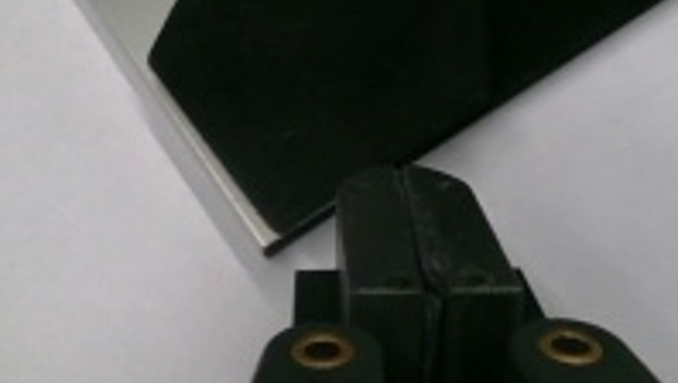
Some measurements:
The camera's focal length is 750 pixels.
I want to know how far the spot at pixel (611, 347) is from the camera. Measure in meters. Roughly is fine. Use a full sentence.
From the viewpoint of this photo, the spot at pixel (611, 347) is 0.07 m away.
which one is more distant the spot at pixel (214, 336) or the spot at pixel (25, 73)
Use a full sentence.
Given the spot at pixel (214, 336) and the spot at pixel (25, 73), the farther one from the lens is the spot at pixel (25, 73).
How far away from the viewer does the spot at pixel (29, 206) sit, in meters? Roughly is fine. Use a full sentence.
Measured from the camera, the spot at pixel (29, 206) is 0.15 m away.
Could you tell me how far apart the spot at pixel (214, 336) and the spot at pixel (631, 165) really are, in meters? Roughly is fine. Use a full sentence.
A straight line from the spot at pixel (214, 336) to the spot at pixel (631, 165) would be 0.09 m long.
